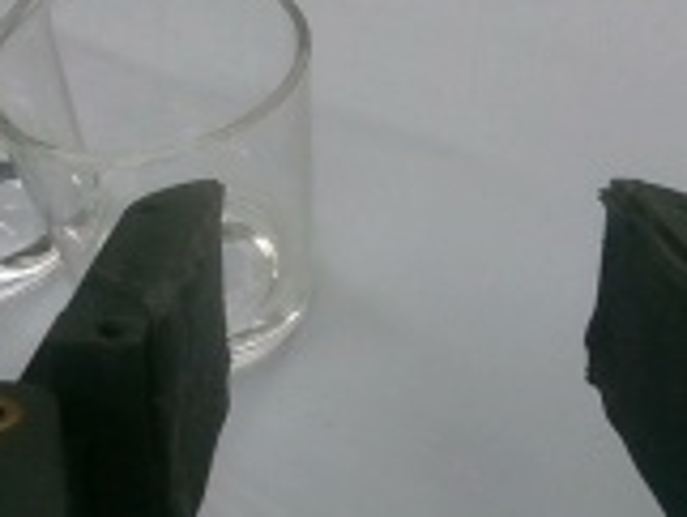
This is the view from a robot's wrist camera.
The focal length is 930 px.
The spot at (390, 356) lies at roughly 25.0 cm from the camera.
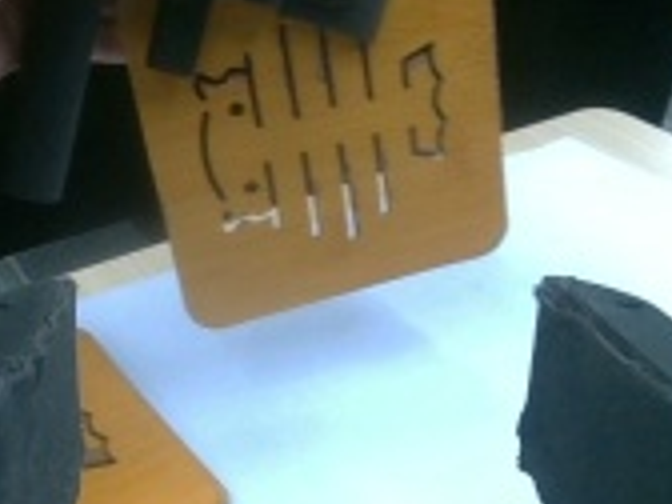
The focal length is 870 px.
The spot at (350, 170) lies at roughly 35.0 cm from the camera.
